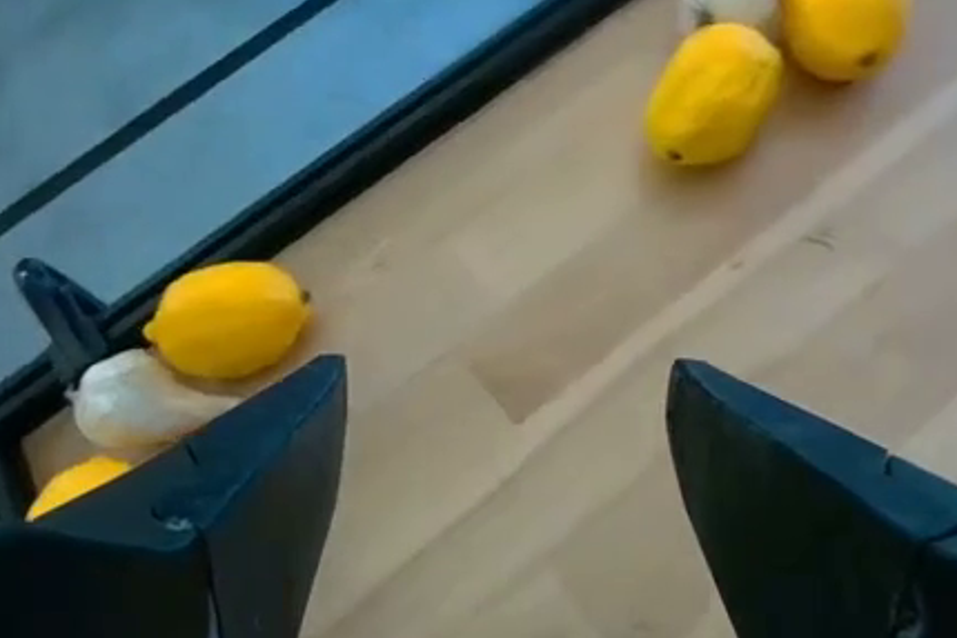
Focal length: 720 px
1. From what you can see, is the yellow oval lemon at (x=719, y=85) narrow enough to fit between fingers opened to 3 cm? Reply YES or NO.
NO
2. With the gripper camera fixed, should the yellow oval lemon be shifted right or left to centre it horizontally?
left
